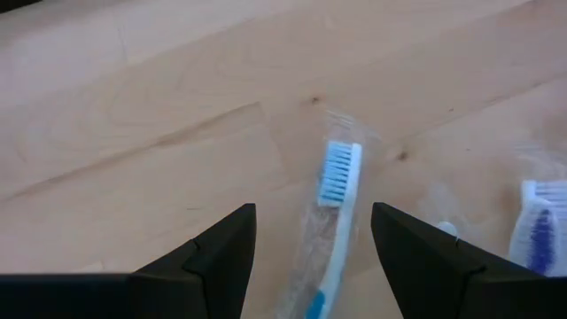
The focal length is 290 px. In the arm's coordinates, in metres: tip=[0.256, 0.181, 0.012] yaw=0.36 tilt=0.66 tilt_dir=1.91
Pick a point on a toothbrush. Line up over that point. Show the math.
Toothbrush: at (547, 191)
Going straight down, the gripper lands at: (311, 213)
Error right in the image ≈ 0.100 m
Error up in the image ≈ 0.009 m
Image right, in the arm's axes = (cos(yaw), sin(yaw)) = (cos(0.36), sin(0.36)) = (0.936, 0.352)
Image up, in the arm's axes = (-sin(yaw), cos(yaw)) = (-0.352, 0.936)
Move = error right · image right + error up · image up = 0.100 · (0.936, 0.352) + 0.009 · (-0.352, 0.936) = (0.090, 0.044) m
New position = tip + move = (0.256, 0.181) + (0.090, 0.044) = (0.346, 0.225) m
Distance to move = √(0.090² + 0.044²) = 0.100 m
Lined up to begin with (within 0.02 m)? 0.100 ≥ 0.02, so no
